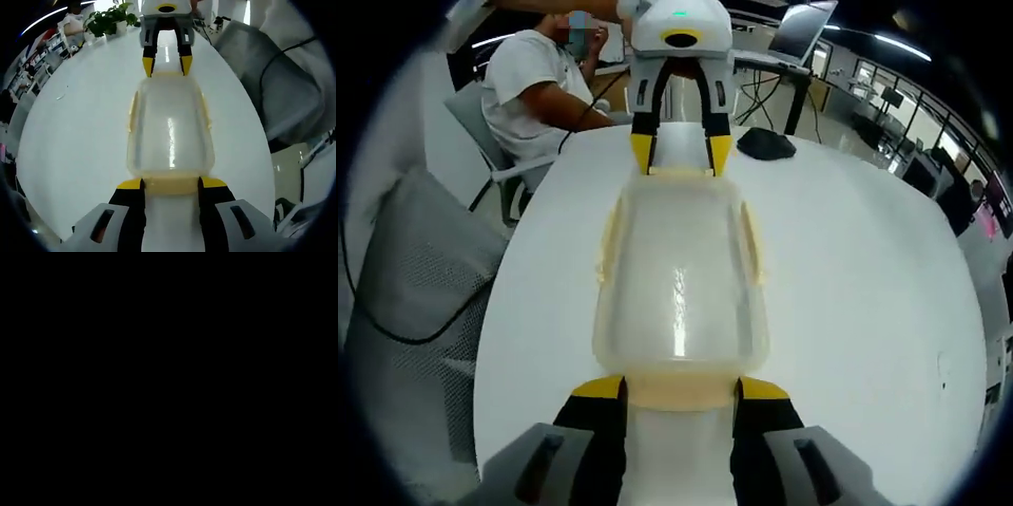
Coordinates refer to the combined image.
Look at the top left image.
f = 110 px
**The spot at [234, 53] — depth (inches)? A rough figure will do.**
Approximately 12in.

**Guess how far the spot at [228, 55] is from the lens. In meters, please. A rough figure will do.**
Maybe 0.33m.

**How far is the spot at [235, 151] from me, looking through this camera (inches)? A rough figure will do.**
Roughly 7in.

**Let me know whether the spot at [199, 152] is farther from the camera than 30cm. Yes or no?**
no

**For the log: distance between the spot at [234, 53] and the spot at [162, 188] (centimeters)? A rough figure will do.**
roughly 47cm

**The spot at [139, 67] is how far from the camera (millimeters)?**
Approximately 277mm.

